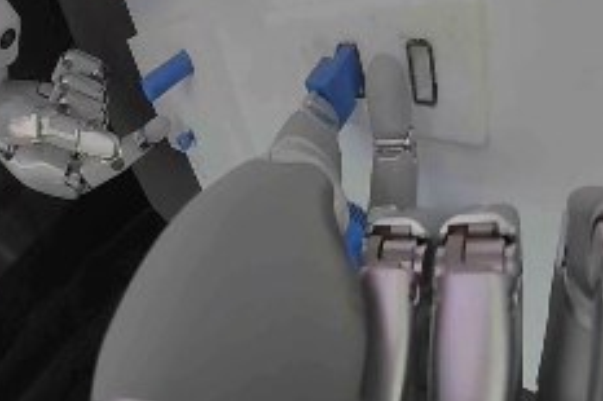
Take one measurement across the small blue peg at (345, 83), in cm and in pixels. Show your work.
True span ~ 2.3 cm
Endpoints: (324, 58), (359, 99)
Apparent span = sqrt((359 - 324)**2 + (99 - 58)**2) = 54 px
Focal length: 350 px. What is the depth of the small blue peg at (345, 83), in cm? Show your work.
Depth = focal length * true span / apparent span = 350 * 2.3 / 54 = 14.9 cm
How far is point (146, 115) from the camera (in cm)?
43.5
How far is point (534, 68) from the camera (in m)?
0.119
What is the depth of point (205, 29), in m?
0.225
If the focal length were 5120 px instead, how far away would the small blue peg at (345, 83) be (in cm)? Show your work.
Depth = focal length * true span / apparent span = 5120 * 2.3 / 54 = 218.1 cm
